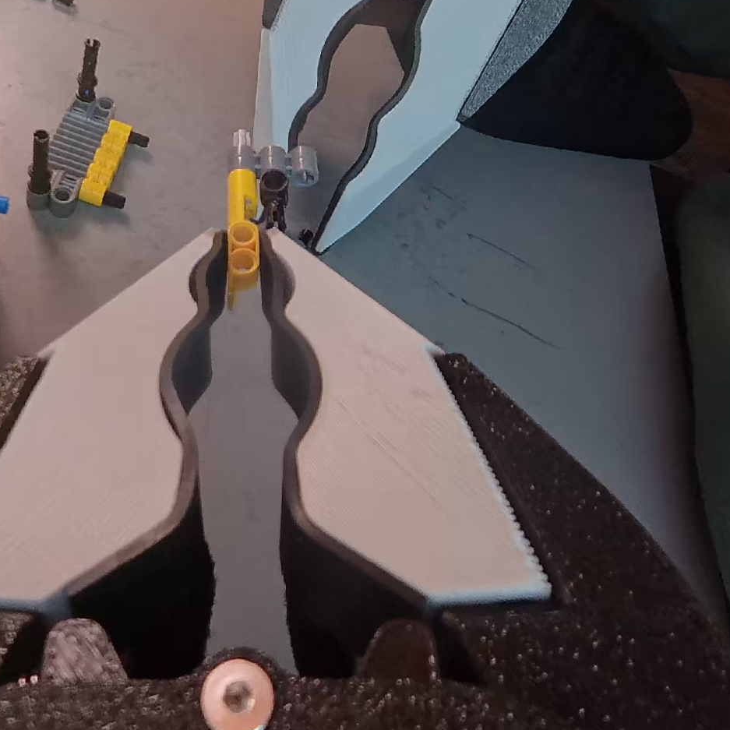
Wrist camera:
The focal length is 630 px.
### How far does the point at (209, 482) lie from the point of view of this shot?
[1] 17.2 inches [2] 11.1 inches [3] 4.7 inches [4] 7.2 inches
4

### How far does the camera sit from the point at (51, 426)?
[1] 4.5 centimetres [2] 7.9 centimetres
2

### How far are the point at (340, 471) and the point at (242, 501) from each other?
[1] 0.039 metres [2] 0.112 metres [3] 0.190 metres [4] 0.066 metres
2

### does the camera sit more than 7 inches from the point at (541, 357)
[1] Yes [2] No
1

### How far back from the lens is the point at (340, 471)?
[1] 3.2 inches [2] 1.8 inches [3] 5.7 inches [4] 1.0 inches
1

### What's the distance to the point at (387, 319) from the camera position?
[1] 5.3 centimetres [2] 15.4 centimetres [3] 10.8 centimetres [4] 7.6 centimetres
3

